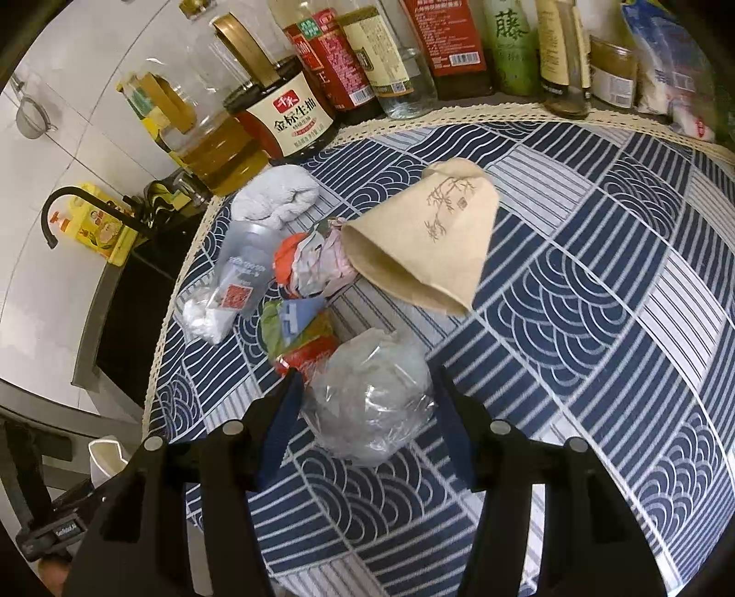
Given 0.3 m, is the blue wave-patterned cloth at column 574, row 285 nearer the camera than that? Yes
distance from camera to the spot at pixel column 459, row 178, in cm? Seen from the camera, the spot at pixel column 459, row 178 lies at a depth of 13.2 cm.
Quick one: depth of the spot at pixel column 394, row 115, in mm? The camera is separated from the spot at pixel column 394, row 115 by 253 mm.
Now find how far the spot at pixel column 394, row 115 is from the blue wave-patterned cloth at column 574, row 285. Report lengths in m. Measured point to point, the blue wave-patterned cloth at column 574, row 285 and the spot at pixel column 394, row 115 are 0.245 m apart.
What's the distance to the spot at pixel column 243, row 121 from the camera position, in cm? The z-distance from the camera to the spot at pixel column 243, row 121 is 23.8 cm.
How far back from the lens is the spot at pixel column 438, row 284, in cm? The spot at pixel column 438, row 284 is at a depth of 13.3 cm.
